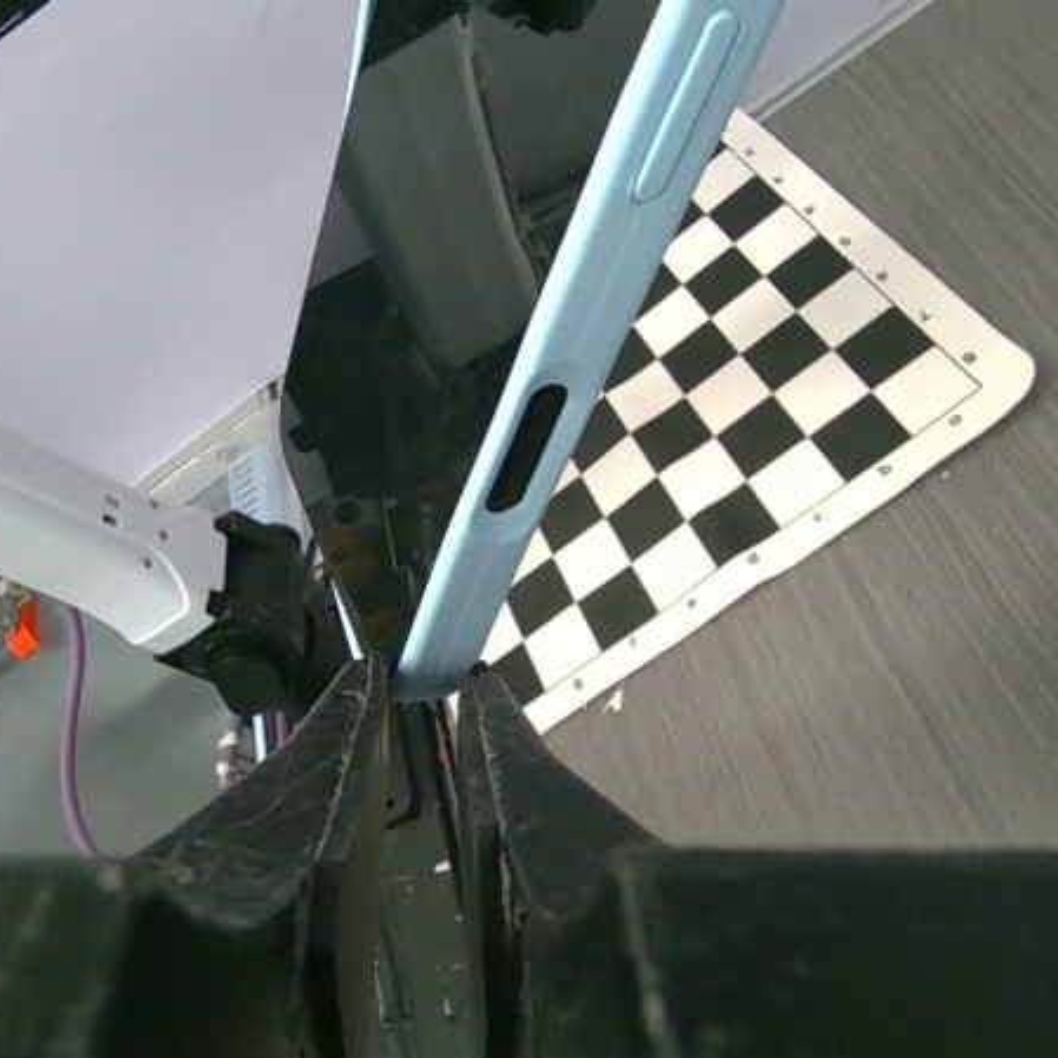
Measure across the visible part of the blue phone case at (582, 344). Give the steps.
Real size ~ 1.0 cm
Edge pixels: (530, 320), (613, 359)
Size in the image = sqrt((613 - 530)**2 + (359 - 320)**2) = 92 px
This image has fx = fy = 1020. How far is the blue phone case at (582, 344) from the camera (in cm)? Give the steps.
Distance = focal length * real size / size in the image = 1020 * 1.0 / 92 = 11.1 cm
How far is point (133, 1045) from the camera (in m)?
0.04
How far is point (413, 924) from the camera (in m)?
0.54
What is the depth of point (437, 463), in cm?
13.3
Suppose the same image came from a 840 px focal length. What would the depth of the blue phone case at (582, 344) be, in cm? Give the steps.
Distance = focal length * real size / size in the image = 840 * 1.0 / 92 = 9.1 cm
